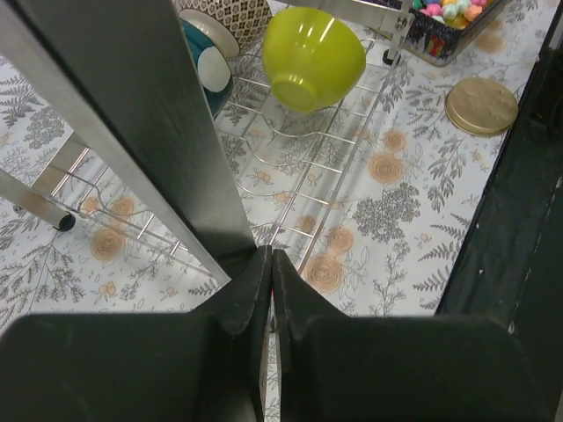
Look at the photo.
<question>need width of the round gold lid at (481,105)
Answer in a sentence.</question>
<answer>A grasp on the round gold lid at (481,105) requires a jaw opening of about 8.1 cm.</answer>
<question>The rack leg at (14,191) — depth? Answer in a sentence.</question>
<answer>Looking through the camera, the rack leg at (14,191) is about 32.1 cm away.</answer>
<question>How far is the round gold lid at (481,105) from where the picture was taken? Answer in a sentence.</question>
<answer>The range from the camera to the round gold lid at (481,105) is 42.0 cm.</answer>
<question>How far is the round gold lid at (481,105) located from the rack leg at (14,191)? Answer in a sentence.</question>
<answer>Between the round gold lid at (481,105) and the rack leg at (14,191), the distance is 52.2 cm.</answer>
